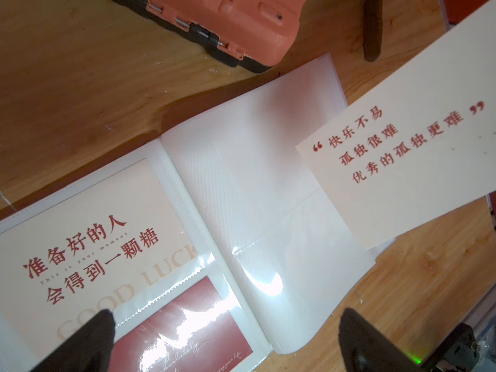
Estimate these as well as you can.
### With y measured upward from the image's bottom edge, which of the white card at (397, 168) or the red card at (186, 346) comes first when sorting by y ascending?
the red card

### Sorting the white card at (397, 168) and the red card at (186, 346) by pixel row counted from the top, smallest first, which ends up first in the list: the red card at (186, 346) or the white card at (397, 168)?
the white card

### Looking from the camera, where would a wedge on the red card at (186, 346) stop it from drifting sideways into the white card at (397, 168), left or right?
right

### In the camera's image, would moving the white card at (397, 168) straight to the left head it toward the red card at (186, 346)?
yes

